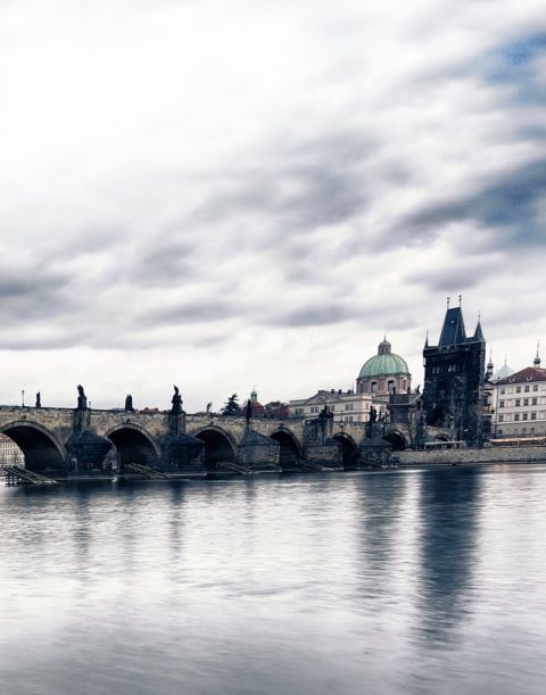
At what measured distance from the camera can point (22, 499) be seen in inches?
1674

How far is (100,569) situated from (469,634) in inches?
348

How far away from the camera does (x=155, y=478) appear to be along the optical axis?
214ft

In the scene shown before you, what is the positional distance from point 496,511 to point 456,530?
6895mm

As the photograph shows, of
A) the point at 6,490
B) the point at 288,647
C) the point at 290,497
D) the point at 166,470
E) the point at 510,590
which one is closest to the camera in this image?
the point at 288,647

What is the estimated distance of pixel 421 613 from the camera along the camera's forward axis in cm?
1291

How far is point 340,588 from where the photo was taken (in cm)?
1516

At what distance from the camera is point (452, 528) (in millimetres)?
25297

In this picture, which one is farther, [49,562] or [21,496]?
[21,496]

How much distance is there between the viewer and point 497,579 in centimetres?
1599

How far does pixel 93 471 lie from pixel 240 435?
20.7m

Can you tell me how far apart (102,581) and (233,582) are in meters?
2.53

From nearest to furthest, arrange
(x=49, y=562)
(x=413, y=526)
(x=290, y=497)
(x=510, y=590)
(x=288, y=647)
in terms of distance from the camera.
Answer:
(x=288, y=647), (x=510, y=590), (x=49, y=562), (x=413, y=526), (x=290, y=497)

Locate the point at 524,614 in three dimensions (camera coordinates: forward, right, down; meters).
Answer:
(12.94, 3.89, 4.13)

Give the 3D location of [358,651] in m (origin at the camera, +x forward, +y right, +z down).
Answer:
(10.81, 1.11, 3.92)

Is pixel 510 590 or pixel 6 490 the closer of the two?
pixel 510 590

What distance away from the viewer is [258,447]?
7869 centimetres

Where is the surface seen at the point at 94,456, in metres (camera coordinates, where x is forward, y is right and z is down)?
(60.66, -12.88, 7.90)

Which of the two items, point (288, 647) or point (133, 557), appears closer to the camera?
point (288, 647)

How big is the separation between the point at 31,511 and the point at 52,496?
957 centimetres

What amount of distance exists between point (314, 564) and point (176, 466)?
50778mm

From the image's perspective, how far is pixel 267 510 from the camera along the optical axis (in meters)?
33.5

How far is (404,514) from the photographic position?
1186 inches
